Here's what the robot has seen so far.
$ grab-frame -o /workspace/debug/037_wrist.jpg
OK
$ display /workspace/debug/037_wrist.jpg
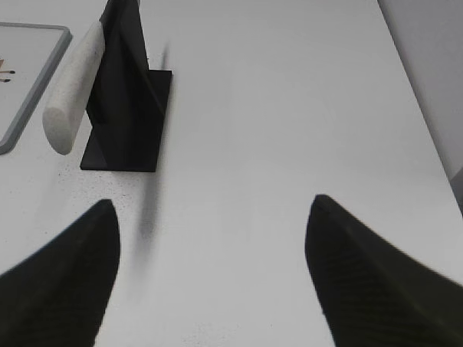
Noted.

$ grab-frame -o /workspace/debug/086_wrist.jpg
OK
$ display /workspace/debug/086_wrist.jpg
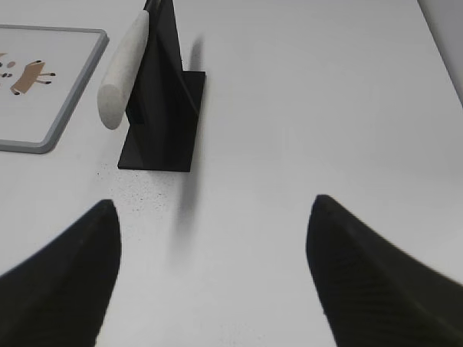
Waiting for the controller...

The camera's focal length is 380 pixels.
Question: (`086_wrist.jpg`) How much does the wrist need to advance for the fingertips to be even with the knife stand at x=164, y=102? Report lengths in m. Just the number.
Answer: 0.279

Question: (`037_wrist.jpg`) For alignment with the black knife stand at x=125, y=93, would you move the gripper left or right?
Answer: left

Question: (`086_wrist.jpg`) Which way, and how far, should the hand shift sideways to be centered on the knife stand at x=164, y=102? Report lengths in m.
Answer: left 0.048

